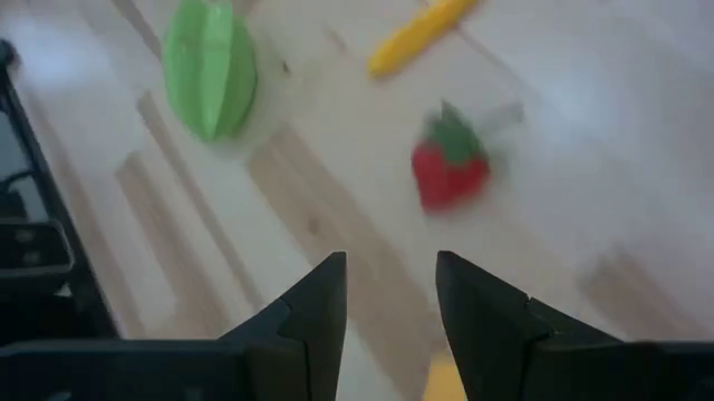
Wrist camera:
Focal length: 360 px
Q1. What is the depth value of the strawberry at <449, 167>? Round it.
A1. about 5 inches

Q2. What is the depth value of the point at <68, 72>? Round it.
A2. about 11 inches

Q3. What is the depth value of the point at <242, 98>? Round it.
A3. about 8 inches

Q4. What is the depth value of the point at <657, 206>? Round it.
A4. about 5 inches

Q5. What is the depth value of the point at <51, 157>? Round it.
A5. about 11 inches

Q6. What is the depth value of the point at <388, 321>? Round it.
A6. about 7 inches

